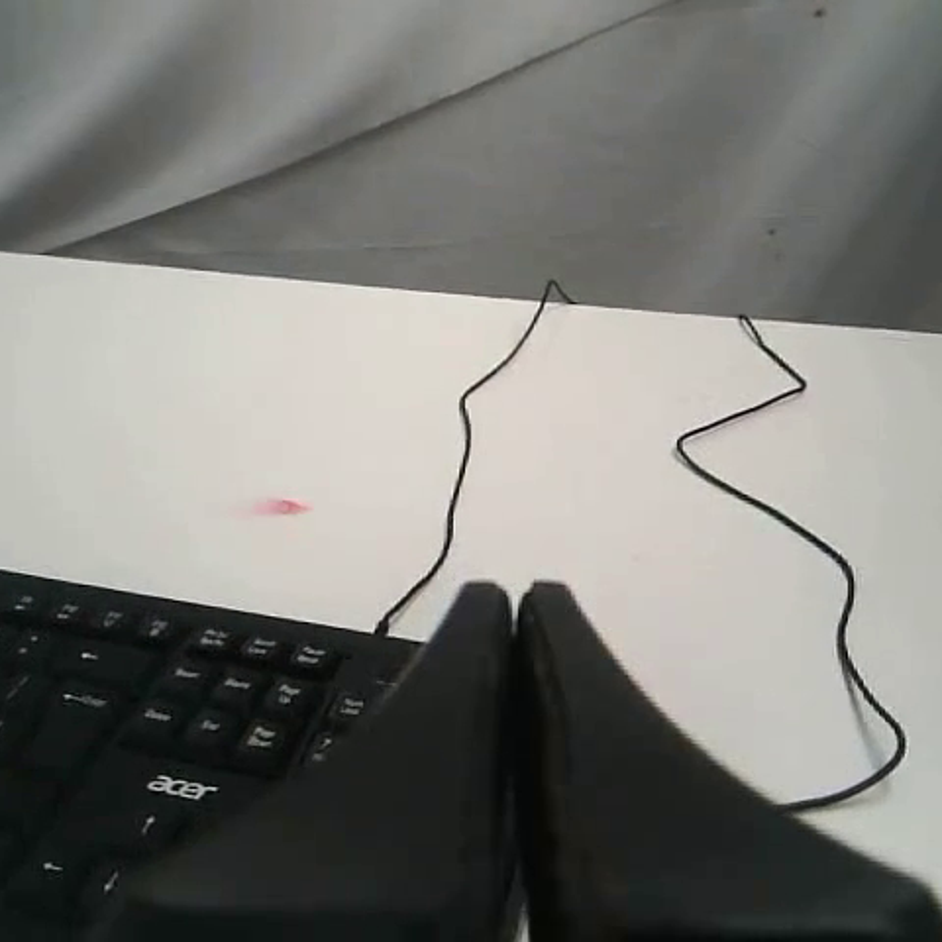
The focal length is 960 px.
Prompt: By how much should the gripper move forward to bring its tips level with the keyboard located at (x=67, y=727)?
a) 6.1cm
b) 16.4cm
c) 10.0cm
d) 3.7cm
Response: b

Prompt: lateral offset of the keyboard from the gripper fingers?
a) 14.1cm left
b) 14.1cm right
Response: a

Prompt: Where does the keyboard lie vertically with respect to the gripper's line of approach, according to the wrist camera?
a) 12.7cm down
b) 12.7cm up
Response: a

